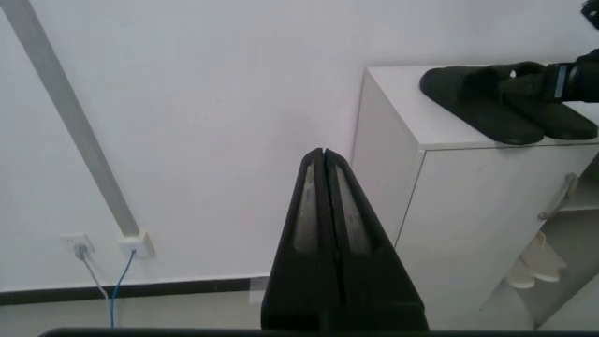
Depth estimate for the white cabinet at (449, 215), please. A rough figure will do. Around 40 centimetres.
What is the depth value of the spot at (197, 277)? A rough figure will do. I'd estimate 85 centimetres.
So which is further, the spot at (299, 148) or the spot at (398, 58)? Looks like the spot at (299, 148).
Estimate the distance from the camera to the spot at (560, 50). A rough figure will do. I'd estimate 56 centimetres.
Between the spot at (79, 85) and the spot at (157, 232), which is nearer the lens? Should be the spot at (79, 85).
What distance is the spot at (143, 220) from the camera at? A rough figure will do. Depth: 70 centimetres.
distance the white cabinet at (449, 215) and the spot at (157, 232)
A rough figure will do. ~63 centimetres
